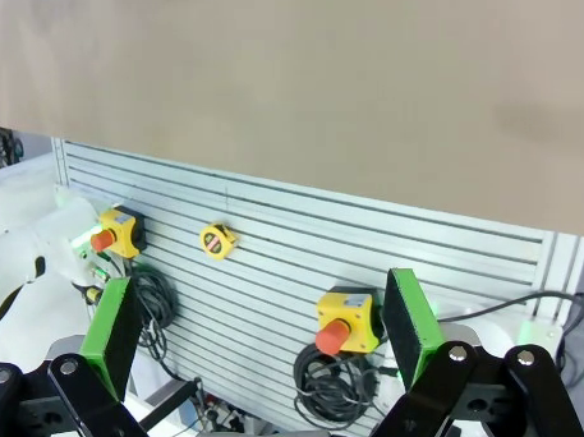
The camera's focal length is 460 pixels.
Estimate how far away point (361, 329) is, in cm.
58.5
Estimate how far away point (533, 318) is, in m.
0.489
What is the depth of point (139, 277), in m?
0.924
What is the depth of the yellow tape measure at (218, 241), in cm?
78.5
